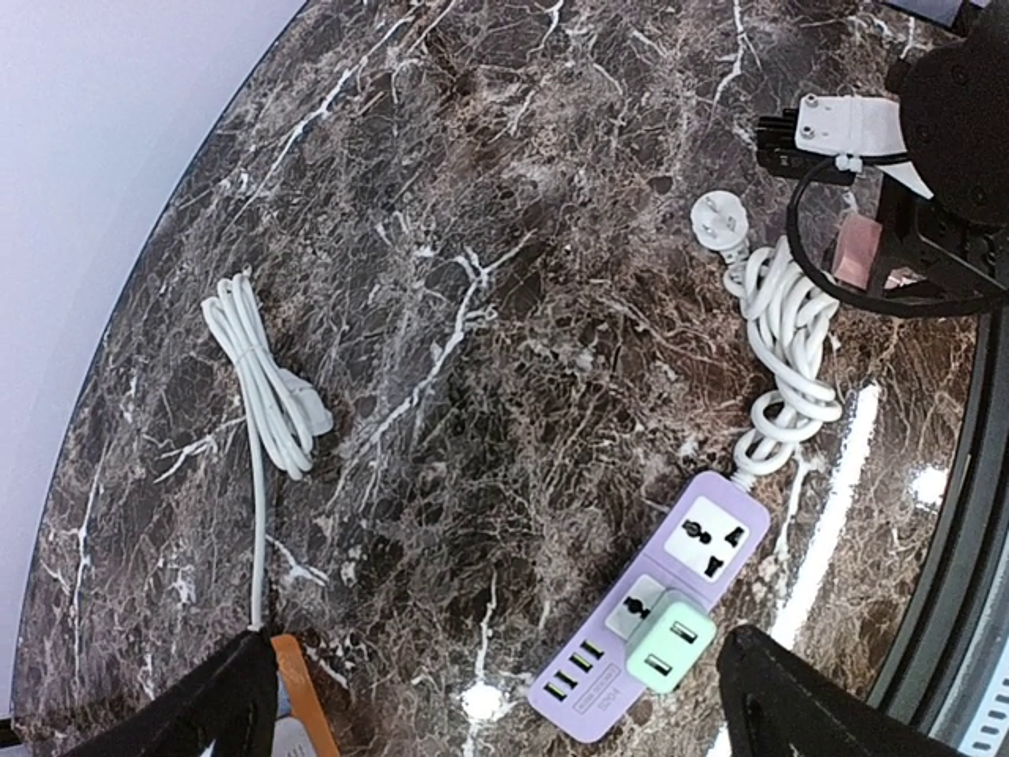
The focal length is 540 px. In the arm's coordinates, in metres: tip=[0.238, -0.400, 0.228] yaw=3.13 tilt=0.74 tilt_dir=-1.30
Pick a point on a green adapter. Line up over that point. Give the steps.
Green adapter: at (670, 639)
Where the gripper would land: (594, 576)
Gap right in the image ≈ 0.039 m
Gap up in the image ≈ -0.025 m
Image right, in the arm's axes = (cos(yaw), sin(yaw)) = (cos(3.13), sin(3.13)) = (-1.000, 0.012)
Image up, in the arm's axes = (-sin(yaw), cos(yaw)) = (-0.012, -1.000)
Move = gap right × image right + gap up × image up = 0.039 × (-1.000, 0.012) + (-0.025) × (-0.012, -1.000) = (-0.039, 0.025) m
New position = tip + move = (0.238, -0.400) + (-0.039, 0.025) = (0.199, -0.375) m
Length of the move = √((-0.039)² + 0.025²) = 0.046 m
Already lined up (within 0.02 m)? 0.046 ≥ 0.02, so no
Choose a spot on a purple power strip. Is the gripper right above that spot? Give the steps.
Purple power strip: at (710, 535)
Where the gripper would land: (594, 576)
Gap right in the image ≈ 0.063 m
Gap up in the image ≈ 0.020 m
Image right, in the arm's axes = (cos(yaw), sin(yaw)) = (cos(3.13), sin(3.13)) = (-1.000, 0.012)
Image up, in the arm's axes = (-sin(yaw), cos(yaw)) = (-0.012, -1.000)
Move = gap right × image right + gap up × image up = 0.063 × (-1.000, 0.012) + 0.020 × (-0.012, -1.000) = (-0.063, -0.019) m
New position = tip + move = (0.238, -0.400) + (-0.063, -0.019) = (0.175, -0.419) m
Length of the move = √((-0.063)² + (-0.019)²) = 0.066 m
Lined up (within 0.02 m)? 0.066 ≥ 0.02, so no
